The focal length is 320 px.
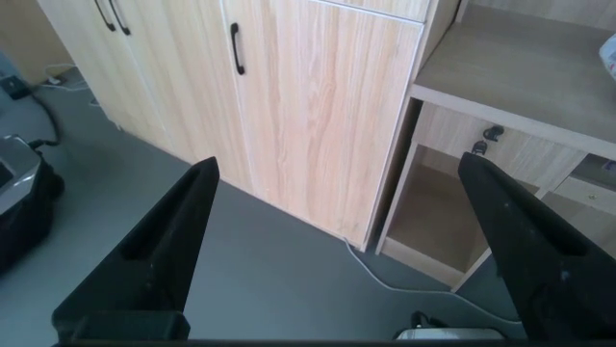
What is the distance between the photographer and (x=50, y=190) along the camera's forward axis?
1042mm

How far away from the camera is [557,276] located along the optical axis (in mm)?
79

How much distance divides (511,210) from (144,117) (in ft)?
4.02

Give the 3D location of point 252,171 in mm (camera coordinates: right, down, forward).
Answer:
(-174, -27, 1009)

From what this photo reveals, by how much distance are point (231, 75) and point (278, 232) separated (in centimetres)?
55.0

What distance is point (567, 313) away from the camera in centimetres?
7.6

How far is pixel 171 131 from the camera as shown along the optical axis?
1090mm

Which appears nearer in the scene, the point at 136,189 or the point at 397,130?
the point at 397,130

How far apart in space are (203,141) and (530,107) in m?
0.88

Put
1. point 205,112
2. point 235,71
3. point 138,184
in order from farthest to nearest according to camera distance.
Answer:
1. point 138,184
2. point 205,112
3. point 235,71

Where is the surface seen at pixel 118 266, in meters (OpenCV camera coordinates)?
(-0.048, 0.022, 0.081)

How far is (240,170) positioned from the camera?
3.425 feet

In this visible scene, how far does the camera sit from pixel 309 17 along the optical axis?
57.5cm

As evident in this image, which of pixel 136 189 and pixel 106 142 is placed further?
pixel 106 142

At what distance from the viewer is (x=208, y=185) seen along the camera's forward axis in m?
0.12

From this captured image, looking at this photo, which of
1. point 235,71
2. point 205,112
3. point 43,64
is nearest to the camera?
point 235,71

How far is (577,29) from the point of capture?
2.312ft

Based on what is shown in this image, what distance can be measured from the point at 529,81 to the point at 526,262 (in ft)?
2.10

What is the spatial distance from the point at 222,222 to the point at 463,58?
0.87 m

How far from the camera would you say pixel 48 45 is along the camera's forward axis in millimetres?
1405

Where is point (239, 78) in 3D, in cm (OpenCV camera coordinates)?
(-16.5, -24.5, 76.3)

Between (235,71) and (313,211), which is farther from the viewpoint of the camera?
(313,211)

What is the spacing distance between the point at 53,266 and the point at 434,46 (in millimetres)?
1222
